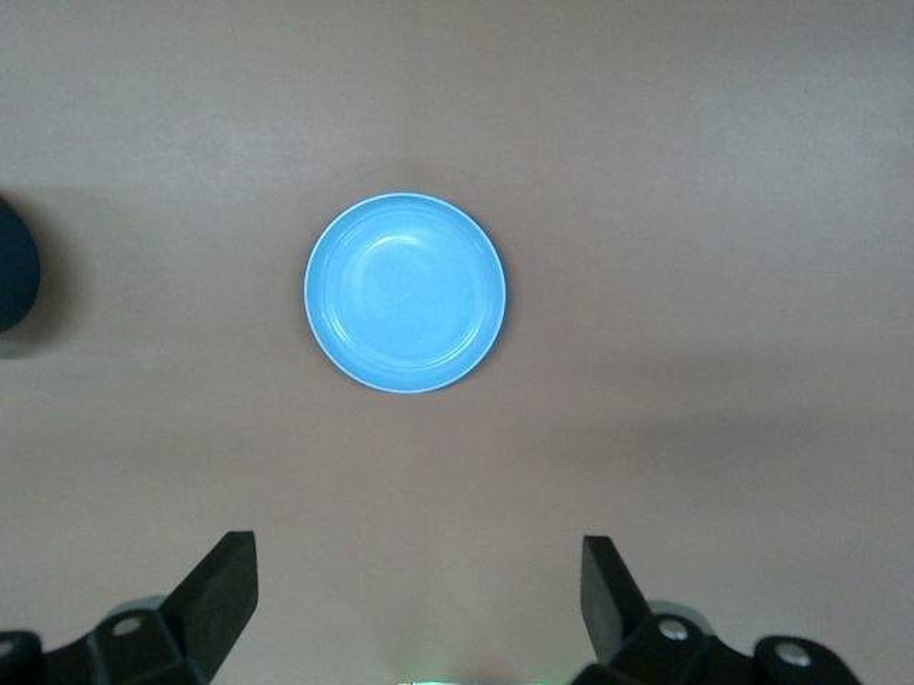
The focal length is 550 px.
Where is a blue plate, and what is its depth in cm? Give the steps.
Position in the image: (404, 277)
Edges: (304, 292), (504, 292)
Apparent size = 504 - 304 = 200 px
Real size ≈ 20.0 cm
Distance = focal length * real size / apparent size = 550 * 20.0 / 200 = 55.0 cm
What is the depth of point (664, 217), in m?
0.553
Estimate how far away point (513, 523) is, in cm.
61.7
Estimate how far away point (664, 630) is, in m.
0.103
